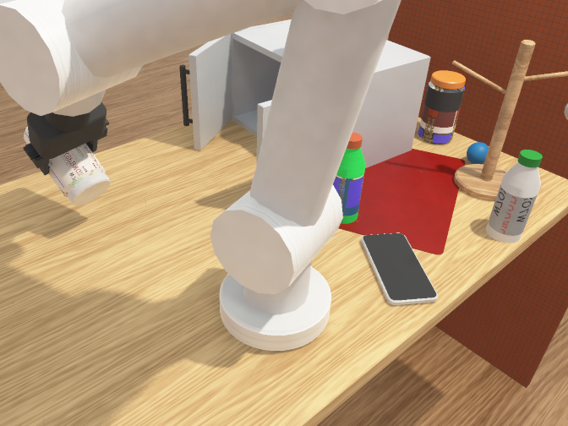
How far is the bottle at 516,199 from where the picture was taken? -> Around 79.2 cm.
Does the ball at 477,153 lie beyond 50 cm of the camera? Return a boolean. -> True
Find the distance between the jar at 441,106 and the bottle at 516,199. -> Somewhere around 31.3 cm.
